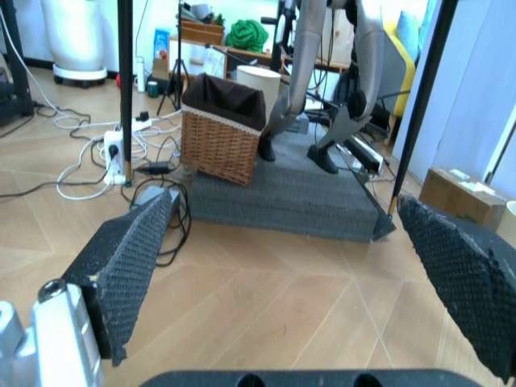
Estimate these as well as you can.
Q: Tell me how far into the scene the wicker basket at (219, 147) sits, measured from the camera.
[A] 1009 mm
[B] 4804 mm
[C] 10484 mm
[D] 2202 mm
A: A
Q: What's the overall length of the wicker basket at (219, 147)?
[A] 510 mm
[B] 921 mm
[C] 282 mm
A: C
